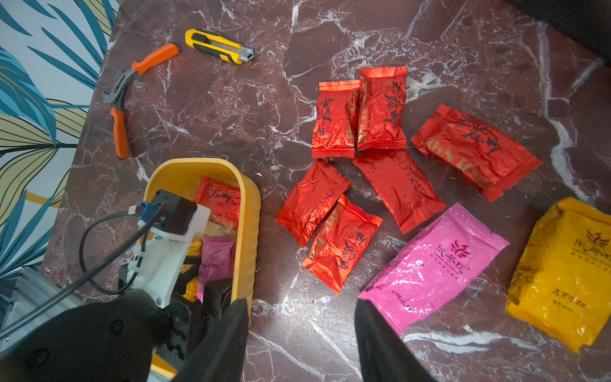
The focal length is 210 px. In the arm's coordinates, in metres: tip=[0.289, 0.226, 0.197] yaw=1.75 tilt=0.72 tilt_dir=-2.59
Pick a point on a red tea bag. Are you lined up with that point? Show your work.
Red tea bag: pixel (342, 240)
Where the gripper would land, going straight down: (343, 265)
Error right in the image ~ 0.001 m
Error up in the image ~ 0.025 m
Image right, in the arm's axes = (cos(yaw), sin(yaw)) = (cos(1.75), sin(1.75)) = (-0.178, 0.984)
Image up, in the arm's axes = (-sin(yaw), cos(yaw)) = (-0.984, -0.178)
Move = error right * image right + error up * image up = 0.001 * (-0.178, 0.984) + 0.025 * (-0.984, -0.178) = (-0.025, -0.003) m
New position = tip + move = (0.289, 0.226) + (-0.025, -0.003) = (0.264, 0.223) m
Length of the move = sqrt((-0.025)**2 + (-0.003)**2) = 0.025 m
Lined up (within 0.02 m)? 0.025 >= 0.02, so no
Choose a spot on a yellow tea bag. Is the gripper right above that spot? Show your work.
Yellow tea bag: pixel (550, 304)
Where the gripper would land, going straight down: (343, 265)
Error right in the image ~ 0.173 m
Error up in the image ~ -0.020 m
Image right, in the arm's axes = (cos(yaw), sin(yaw)) = (cos(1.75), sin(1.75)) = (-0.178, 0.984)
Image up, in the arm's axes = (-sin(yaw), cos(yaw)) = (-0.984, -0.178)
Move = error right * image right + error up * image up = 0.173 * (-0.178, 0.984) + (-0.020) * (-0.984, -0.178) = (-0.011, 0.174) m
New position = tip + move = (0.289, 0.226) + (-0.011, 0.174) = (0.278, 0.400) m
Length of the move = sqrt((-0.011)**2 + 0.174**2) = 0.174 m
Lined up (within 0.02 m)? 0.174 >= 0.02, so no
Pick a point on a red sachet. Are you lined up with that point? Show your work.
Red sachet: pixel (495, 161)
Where the gripper would land, going straight down: (343, 265)
Error right in the image ~ 0.151 m
Error up in the image ~ 0.100 m
Image right, in the arm's axes = (cos(yaw), sin(yaw)) = (cos(1.75), sin(1.75)) = (-0.178, 0.984)
Image up, in the arm's axes = (-sin(yaw), cos(yaw)) = (-0.984, -0.178)
Move = error right * image right + error up * image up = 0.151 * (-0.178, 0.984) + 0.100 * (-0.984, -0.178) = (-0.125, 0.131) m
New position = tip + move = (0.289, 0.226) + (-0.125, 0.131) = (0.164, 0.357) m
Length of the move = sqrt((-0.125)**2 + 0.131**2) = 0.181 m
Lined up (within 0.02 m)? 0.181 >= 0.02, so no
